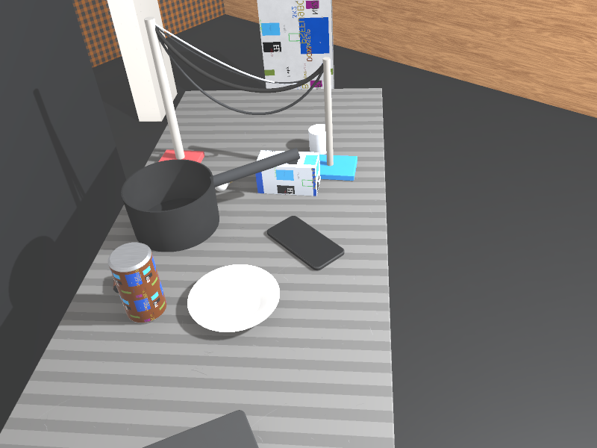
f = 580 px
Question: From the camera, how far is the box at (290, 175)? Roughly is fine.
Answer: Around 115 centimeters.

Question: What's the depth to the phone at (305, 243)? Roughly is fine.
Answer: The camera is 105 centimeters from the phone at (305, 243).

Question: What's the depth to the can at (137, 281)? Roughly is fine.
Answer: Around 87 centimeters.

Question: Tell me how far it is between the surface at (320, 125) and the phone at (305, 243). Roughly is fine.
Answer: Best guess: 35 centimeters.

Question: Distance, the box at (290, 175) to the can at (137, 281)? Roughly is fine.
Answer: Looks like 40 centimeters.

